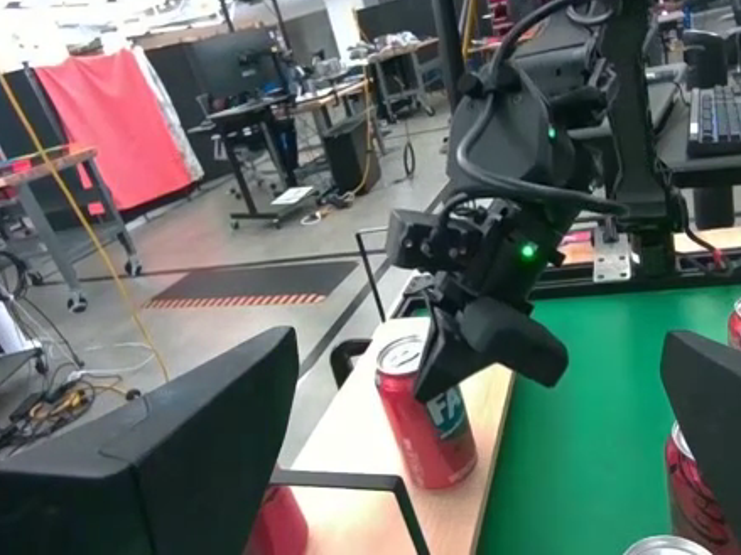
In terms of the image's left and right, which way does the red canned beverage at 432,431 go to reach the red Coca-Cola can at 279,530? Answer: left
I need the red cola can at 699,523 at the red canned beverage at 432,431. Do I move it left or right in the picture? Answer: left
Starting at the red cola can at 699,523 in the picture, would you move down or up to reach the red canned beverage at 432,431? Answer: up
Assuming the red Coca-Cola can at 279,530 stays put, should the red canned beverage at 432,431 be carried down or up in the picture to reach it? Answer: down
